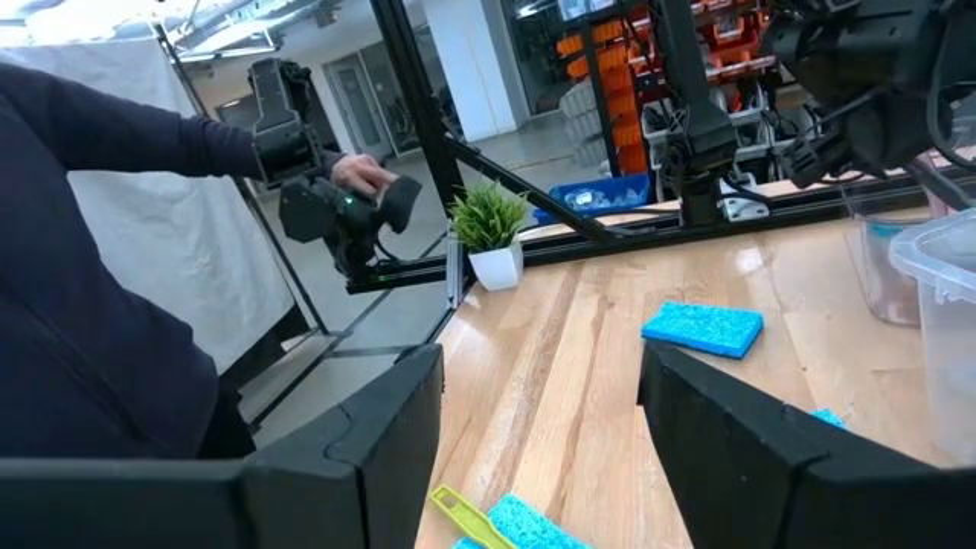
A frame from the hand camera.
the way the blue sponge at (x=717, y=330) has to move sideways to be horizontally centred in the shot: left.
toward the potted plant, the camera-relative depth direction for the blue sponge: farther
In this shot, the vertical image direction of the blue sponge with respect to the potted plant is down.
